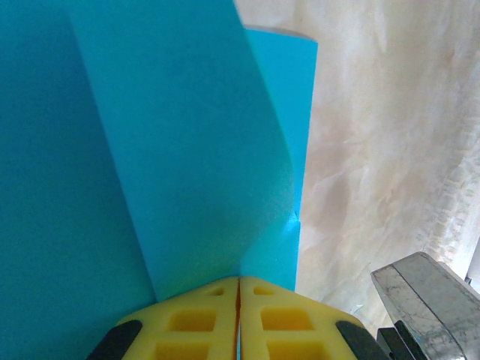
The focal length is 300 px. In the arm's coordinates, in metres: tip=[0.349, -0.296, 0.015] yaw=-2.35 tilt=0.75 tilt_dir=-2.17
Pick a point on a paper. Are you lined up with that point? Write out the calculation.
Paper: pixel (187, 150)
Going straight down, the gripper lands at: (236, 289)
Offset right in the image: about -0.016 m
Offset up in the image: about 0.047 m
Image right, in the arm's axes = (cos(yaw), sin(yaw)) = (cos(-2.35), sin(-2.35)) = (-0.703, -0.711)
Image up, in the arm's axes = (-sin(yaw), cos(yaw)) = (0.711, -0.703)
Move = offset right * image right + offset up * image up = -0.016 * (-0.703, -0.711) + 0.047 * (0.711, -0.703) = (0.045, -0.022) m
Goal = tip + move = (0.349, -0.296) + (0.045, -0.022) = (0.394, -0.318) m
Length of the move = sqrt(0.045^2 + (-0.022)^2) = 0.050 m
Lined up (within 0.02 m)? 0.050 >= 0.02, so no
